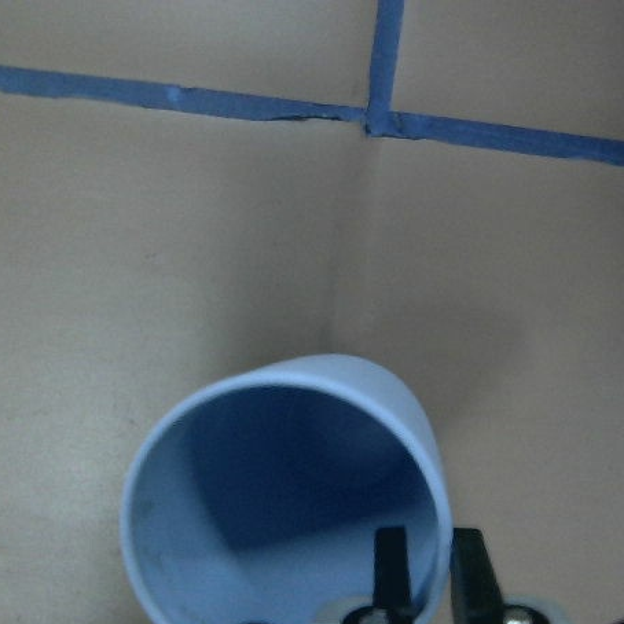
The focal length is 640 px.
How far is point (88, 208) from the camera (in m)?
0.246
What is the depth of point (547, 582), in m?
0.260
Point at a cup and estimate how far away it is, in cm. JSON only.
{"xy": [264, 484], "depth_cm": 22.3}
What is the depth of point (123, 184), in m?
0.245
